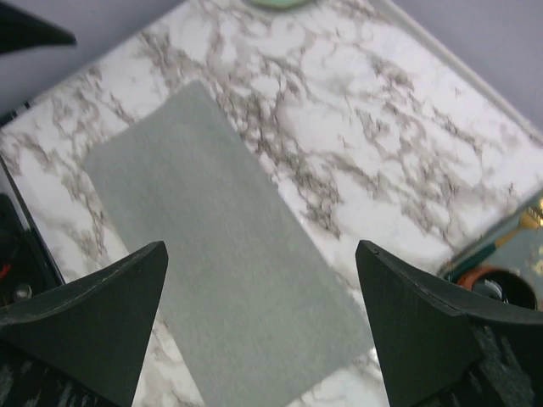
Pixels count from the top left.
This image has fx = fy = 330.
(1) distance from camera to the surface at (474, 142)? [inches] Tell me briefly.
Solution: Along the camera's viewing axis, the surface at (474, 142) is 19.8 inches out.
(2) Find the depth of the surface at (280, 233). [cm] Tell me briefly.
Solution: The surface at (280, 233) lies at roughly 49.9 centimetres from the camera.
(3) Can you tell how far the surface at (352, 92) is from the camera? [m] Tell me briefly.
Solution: The estimated depth of the surface at (352, 92) from the camera is 0.551 metres.
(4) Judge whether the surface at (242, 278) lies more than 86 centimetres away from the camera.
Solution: nope
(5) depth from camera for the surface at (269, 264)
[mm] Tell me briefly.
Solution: The surface at (269, 264) appears at a camera distance of 488 millimetres.
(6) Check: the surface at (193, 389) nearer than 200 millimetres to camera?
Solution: nope
